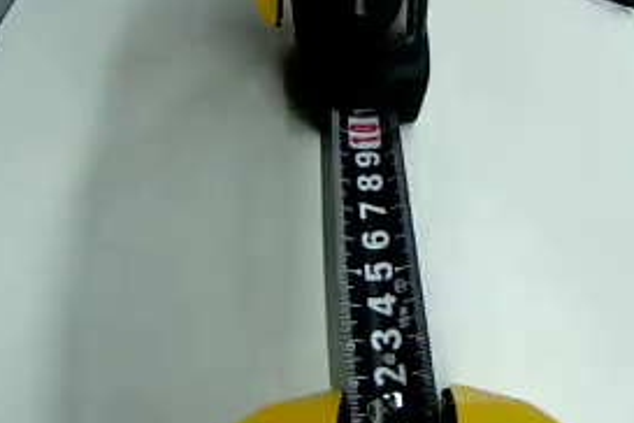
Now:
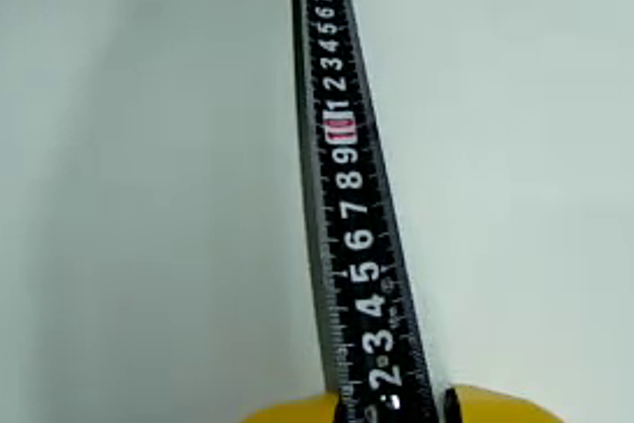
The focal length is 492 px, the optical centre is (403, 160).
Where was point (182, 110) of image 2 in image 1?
out of view
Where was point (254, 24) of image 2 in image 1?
[271, 380]
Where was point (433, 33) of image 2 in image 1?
hidden
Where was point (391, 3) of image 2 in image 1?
[479, 357]
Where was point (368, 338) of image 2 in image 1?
moved
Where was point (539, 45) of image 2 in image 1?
out of view
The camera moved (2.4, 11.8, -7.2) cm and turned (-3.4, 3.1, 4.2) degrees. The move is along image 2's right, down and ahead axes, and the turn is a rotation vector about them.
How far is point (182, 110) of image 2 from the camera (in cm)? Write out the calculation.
Match in image 1: out of view, so can't triangulate
Depth ~ 17.7 cm
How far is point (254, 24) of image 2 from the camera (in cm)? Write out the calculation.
Match in image 1: (271, 380)
Lens distortion: too large to triangulate
Depth ~ 20.2 cm
